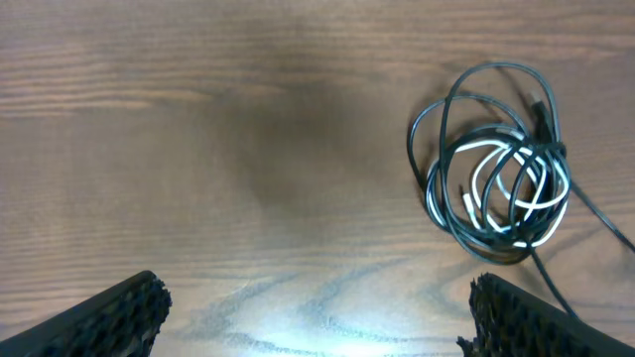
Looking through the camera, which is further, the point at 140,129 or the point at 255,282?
the point at 140,129

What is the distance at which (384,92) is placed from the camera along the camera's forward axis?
33.3cm

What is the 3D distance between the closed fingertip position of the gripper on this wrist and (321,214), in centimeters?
21.4

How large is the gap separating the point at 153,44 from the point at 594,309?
1.672 ft

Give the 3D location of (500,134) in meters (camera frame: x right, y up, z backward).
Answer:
(0.173, 0.042, -0.307)

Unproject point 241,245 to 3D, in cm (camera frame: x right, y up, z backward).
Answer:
(-7.3, -6.3, -30.1)

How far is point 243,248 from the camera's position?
0.987ft

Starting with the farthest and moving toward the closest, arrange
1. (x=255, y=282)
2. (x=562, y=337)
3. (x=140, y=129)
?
(x=140, y=129) → (x=255, y=282) → (x=562, y=337)

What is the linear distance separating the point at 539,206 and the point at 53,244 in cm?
44.0

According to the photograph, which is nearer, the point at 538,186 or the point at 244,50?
the point at 538,186

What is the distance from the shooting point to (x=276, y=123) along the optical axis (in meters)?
0.323

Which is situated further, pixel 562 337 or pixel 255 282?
pixel 255 282

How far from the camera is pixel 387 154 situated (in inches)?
12.67

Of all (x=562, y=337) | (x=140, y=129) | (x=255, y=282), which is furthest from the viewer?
(x=140, y=129)

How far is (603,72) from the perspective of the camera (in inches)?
13.61

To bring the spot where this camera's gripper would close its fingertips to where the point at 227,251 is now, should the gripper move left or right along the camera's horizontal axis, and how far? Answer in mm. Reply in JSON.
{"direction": "left", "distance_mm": 85}

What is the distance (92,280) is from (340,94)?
293 millimetres

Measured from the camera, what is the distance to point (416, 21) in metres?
0.350

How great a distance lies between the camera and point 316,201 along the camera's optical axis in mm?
311

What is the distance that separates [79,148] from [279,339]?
10.44 inches

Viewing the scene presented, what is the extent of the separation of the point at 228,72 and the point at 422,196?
233 mm

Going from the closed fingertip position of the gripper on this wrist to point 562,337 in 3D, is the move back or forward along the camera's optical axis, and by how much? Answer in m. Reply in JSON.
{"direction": "back", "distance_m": 0.032}

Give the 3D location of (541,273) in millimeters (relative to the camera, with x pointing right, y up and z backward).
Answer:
(209, -90, -301)

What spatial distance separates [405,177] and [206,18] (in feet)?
0.877

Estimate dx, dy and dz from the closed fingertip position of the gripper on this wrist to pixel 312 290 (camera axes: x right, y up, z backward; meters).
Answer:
(-0.006, -0.069, -0.201)

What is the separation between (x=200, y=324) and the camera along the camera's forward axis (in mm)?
288

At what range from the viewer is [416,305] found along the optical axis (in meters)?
0.297
